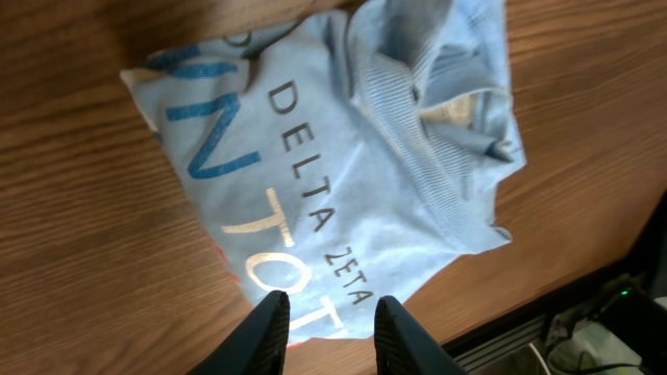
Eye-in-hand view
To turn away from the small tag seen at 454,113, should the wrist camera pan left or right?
left

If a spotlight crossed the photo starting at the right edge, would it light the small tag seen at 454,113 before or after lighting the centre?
before

